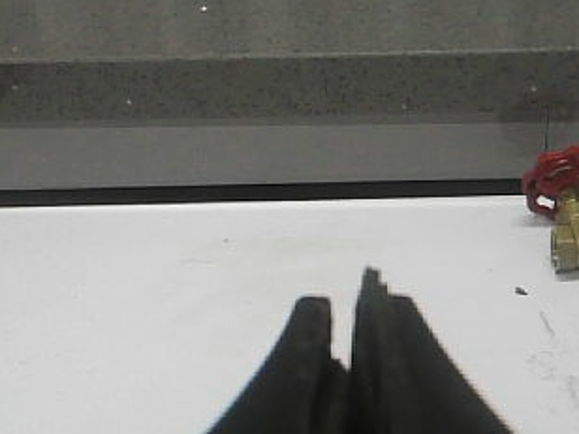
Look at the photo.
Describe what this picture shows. Two dark gripper fingers reach over a scuffed white surface, with a brass valve with a red handle partly in view at the right edge and a speckled grey-beige surface across the top.
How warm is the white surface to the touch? I can't tell its temperature from a photo.
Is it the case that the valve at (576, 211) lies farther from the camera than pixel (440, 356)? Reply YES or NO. YES.
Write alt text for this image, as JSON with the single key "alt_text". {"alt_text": "Dark gripper fingers above a white surface, with a red-handled brass valve cut off at the right edge."}
